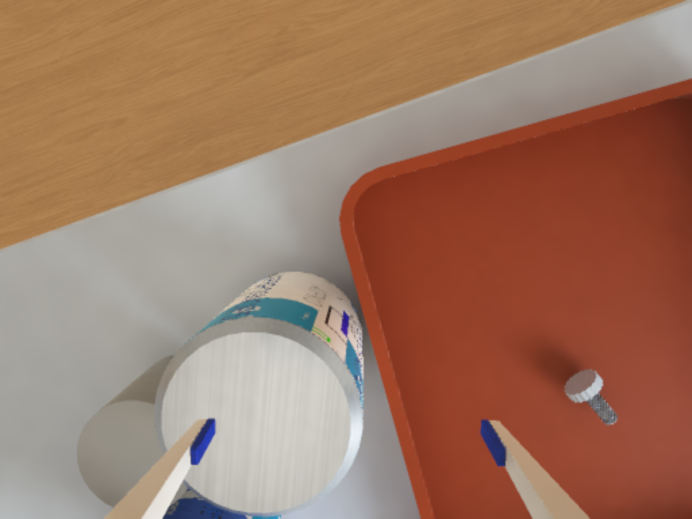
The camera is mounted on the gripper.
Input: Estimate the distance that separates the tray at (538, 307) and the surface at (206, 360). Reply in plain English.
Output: The segment joining the tray at (538, 307) and the surface at (206, 360) has a length of 7.2in.
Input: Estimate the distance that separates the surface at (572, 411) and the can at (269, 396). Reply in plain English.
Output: The segment joining the surface at (572, 411) and the can at (269, 396) has a length of 7.4in.
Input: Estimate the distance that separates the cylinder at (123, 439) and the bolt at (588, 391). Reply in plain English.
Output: The segment joining the cylinder at (123, 439) and the bolt at (588, 391) has a length of 8.8in.
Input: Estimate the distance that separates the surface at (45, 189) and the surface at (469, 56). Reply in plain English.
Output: The segment joining the surface at (45, 189) and the surface at (469, 56) has a length of 31.3in.
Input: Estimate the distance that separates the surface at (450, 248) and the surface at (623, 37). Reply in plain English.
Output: The segment joining the surface at (450, 248) and the surface at (623, 37) has a length of 5.4in.
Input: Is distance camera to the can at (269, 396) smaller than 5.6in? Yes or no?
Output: no
